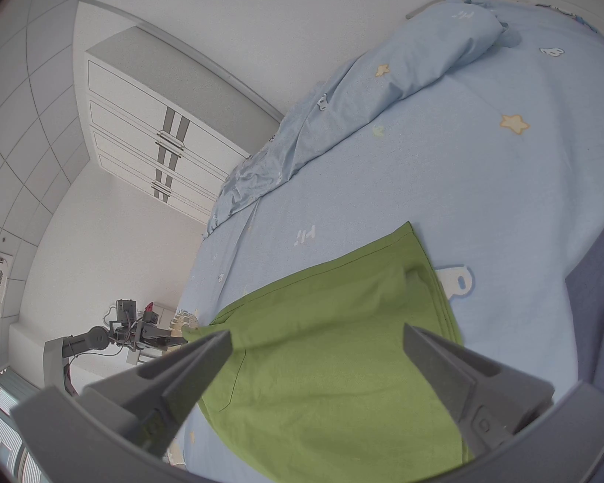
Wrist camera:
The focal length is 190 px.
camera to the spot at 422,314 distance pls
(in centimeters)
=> 14 cm
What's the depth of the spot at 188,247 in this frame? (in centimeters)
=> 244 cm
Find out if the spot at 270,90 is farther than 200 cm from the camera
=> no
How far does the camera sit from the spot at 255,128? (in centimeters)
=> 128 cm
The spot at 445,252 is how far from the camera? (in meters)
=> 0.15 m
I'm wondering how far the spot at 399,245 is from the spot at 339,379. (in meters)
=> 0.15 m
